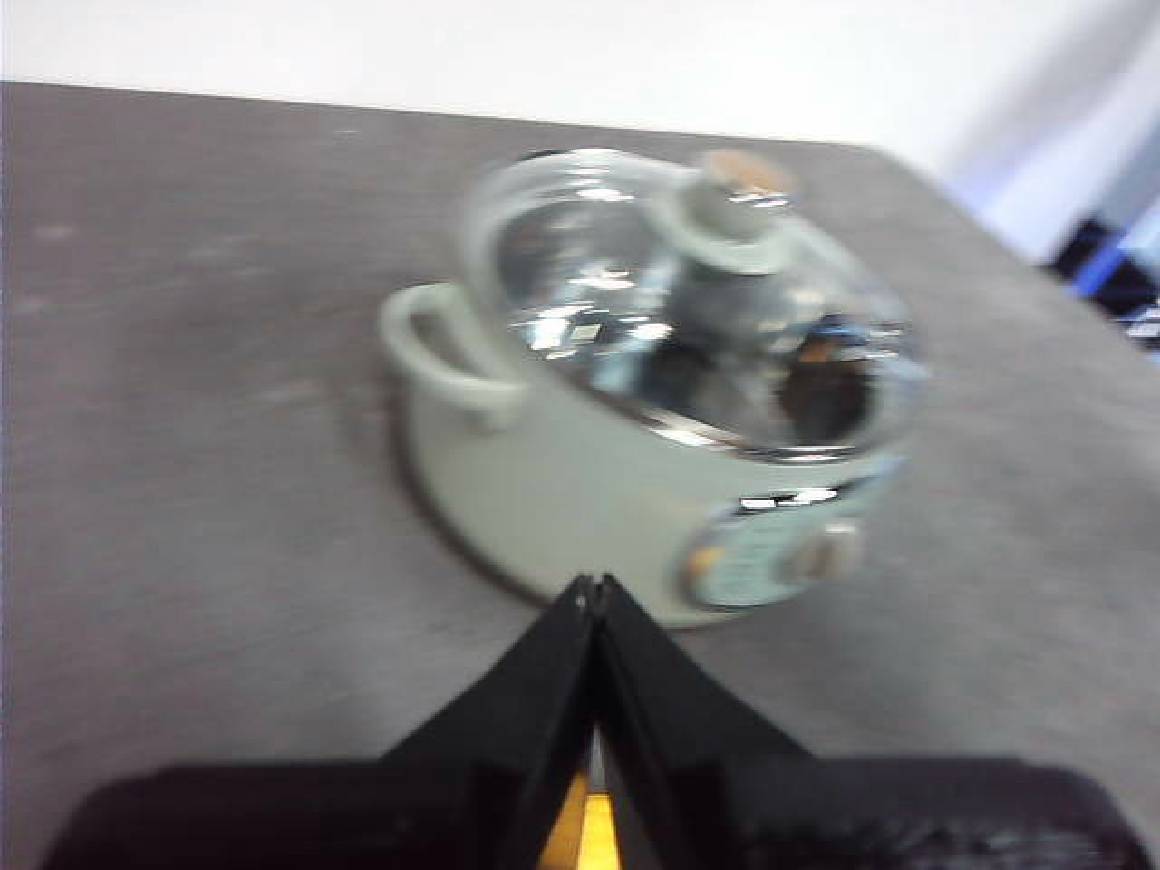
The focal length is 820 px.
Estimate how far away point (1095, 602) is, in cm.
53.5
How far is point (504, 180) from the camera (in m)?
0.417
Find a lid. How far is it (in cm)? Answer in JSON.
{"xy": [675, 289], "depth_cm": 41.1}
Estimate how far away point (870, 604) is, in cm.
47.2
